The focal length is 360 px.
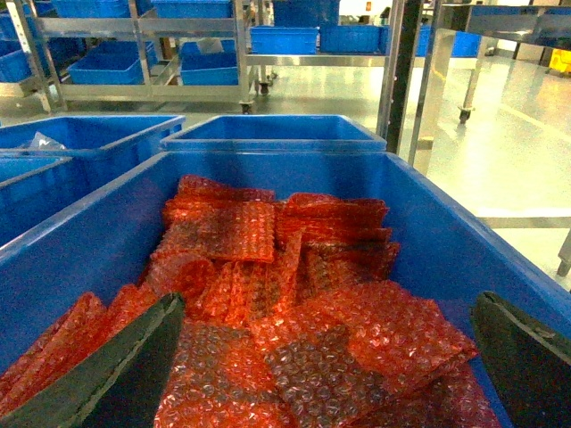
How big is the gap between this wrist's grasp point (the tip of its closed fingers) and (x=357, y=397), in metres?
0.15

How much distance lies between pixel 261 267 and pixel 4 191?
0.30 metres

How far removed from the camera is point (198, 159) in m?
0.53

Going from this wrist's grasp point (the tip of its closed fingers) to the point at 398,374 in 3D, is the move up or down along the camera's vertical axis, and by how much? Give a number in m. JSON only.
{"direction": "down", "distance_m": 0.078}

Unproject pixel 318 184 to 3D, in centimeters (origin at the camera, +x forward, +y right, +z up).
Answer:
(55.3, 4.2, 5.8)

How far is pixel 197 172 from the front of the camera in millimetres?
540

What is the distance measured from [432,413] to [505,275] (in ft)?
0.32

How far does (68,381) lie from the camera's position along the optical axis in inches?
2.58

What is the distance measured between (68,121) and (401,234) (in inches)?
37.28

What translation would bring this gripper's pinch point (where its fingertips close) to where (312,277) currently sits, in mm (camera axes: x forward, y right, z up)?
(290, 14, -39)

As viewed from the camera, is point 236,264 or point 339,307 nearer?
point 339,307

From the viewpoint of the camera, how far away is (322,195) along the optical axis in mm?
473

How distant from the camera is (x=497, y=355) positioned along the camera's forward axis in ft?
0.29

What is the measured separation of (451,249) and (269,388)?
18.6 cm

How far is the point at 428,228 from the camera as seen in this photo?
35.8 cm

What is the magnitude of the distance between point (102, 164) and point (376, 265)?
1.458 feet

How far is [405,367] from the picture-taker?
23.7 cm

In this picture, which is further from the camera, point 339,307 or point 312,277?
point 312,277

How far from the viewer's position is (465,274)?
278 millimetres

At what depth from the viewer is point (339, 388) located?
227 millimetres

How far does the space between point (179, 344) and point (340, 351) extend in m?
0.12

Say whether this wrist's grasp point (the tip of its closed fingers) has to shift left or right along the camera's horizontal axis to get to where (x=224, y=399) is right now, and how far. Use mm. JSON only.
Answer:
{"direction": "left", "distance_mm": 51}

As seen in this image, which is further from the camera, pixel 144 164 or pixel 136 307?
pixel 144 164

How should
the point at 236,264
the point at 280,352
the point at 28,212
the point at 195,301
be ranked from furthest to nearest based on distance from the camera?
the point at 28,212
the point at 236,264
the point at 195,301
the point at 280,352

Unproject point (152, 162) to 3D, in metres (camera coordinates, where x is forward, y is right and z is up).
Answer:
(0.466, -0.183, 0.077)

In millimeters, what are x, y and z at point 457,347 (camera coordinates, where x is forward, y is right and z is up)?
(242, 113, -86)

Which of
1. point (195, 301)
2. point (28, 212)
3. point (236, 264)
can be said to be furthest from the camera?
point (28, 212)
